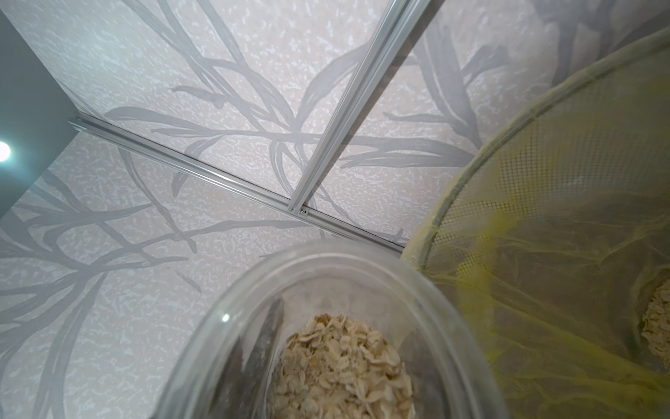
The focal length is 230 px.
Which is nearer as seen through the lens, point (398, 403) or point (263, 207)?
point (398, 403)

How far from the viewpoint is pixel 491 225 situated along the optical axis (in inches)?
8.81

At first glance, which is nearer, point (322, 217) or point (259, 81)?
point (259, 81)

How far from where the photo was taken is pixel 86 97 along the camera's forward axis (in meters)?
0.508

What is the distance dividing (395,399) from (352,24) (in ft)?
1.089

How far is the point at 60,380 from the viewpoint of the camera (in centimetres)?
43.1

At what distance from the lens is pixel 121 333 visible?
0.481 meters

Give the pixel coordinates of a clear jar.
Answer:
(327, 276)

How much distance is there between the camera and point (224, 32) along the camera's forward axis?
12.76 inches

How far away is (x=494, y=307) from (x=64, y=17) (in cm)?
69.0

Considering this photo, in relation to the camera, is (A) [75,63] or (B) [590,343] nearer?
(B) [590,343]

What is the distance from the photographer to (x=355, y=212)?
63.6 cm

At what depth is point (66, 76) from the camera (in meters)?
0.471

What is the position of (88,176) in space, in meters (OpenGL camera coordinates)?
(-0.558, 0.076, -0.549)

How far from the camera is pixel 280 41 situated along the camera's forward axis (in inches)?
12.46

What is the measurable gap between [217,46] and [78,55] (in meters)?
0.295

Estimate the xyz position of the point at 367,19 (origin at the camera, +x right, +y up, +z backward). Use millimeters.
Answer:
(47, 206, -270)

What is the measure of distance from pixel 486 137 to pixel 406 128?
11.7 centimetres
